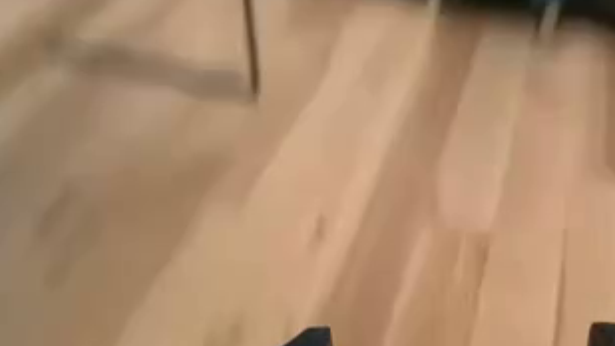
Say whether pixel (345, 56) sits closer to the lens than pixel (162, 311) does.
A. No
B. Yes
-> A.
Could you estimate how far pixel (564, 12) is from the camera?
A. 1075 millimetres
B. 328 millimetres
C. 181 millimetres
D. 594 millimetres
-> D.
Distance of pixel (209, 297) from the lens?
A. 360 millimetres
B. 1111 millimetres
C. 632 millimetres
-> A.
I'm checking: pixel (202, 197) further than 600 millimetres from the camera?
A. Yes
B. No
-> B.
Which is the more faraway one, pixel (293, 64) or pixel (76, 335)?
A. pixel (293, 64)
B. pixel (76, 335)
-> A.
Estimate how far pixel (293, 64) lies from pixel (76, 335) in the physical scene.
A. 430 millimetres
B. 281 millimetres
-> B.
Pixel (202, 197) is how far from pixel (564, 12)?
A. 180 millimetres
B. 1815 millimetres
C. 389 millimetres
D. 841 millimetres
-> C.
